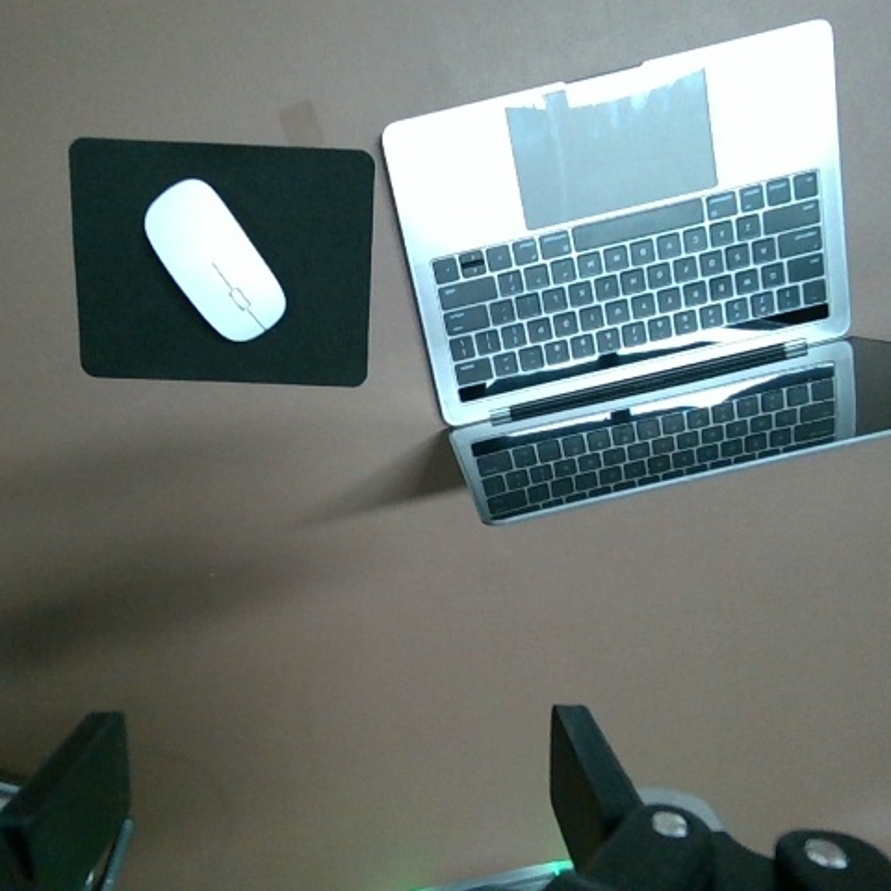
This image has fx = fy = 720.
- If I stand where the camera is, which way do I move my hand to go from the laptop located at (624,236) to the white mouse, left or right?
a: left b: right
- a: left
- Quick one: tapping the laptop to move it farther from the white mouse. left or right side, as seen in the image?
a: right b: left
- b: left
